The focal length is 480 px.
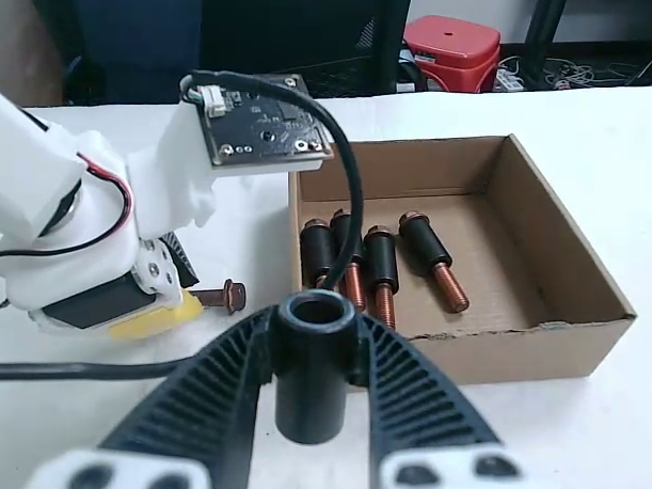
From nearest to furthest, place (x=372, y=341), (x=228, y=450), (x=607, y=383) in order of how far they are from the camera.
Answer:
(x=228, y=450) → (x=372, y=341) → (x=607, y=383)

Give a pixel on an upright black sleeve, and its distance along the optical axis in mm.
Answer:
[316, 363], 119 mm

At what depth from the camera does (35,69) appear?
1432mm

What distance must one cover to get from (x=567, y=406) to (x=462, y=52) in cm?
121.5

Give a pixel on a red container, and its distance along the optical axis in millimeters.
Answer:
[449,37], 1340 millimeters

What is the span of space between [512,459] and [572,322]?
0.665 ft

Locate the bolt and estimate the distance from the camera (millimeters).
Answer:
(227, 297), 262 millimeters

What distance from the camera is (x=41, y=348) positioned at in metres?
0.26

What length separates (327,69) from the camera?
27.10 inches

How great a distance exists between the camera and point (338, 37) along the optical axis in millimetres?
647

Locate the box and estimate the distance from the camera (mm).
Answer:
(492,353), 220 mm

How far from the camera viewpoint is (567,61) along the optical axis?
7.119 ft

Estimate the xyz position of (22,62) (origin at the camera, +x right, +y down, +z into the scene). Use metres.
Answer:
(-0.852, -0.512, 1.364)

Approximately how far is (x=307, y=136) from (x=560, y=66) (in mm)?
2361

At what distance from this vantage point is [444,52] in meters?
1.28

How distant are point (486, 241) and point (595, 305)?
0.290 feet

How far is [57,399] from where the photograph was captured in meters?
0.24

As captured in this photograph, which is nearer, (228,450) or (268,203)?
(228,450)

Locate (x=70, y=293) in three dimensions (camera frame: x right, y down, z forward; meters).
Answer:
(-0.083, 0.016, 0.158)

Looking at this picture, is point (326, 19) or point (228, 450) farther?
point (326, 19)

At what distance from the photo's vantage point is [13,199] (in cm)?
13.8
